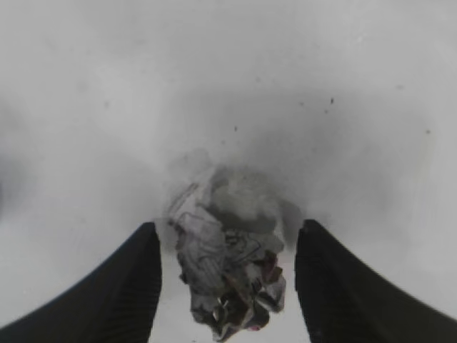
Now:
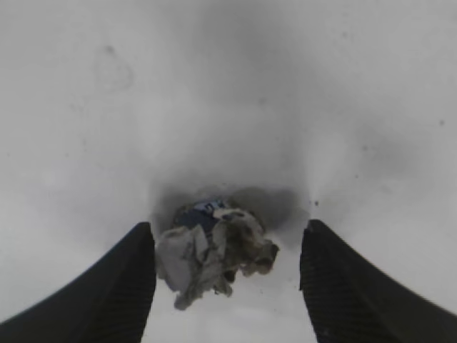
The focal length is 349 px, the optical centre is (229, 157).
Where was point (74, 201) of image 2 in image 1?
out of view
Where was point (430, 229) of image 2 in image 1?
out of view
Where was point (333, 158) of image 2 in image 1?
out of view
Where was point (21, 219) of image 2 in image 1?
out of view
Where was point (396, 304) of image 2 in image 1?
on the gripper
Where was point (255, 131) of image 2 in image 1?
out of view
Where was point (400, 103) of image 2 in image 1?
out of view
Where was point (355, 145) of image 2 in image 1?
out of view
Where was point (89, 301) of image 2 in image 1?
on the gripper
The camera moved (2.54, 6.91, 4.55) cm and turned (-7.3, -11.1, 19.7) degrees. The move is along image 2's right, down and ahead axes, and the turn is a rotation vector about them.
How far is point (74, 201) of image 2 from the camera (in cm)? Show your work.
Match in image 1: out of view, so can't triangulate
Estimated depth: about 12.0 cm
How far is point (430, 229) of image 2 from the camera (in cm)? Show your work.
Match in image 1: out of view, so can't triangulate
Estimated depth: about 12.7 cm
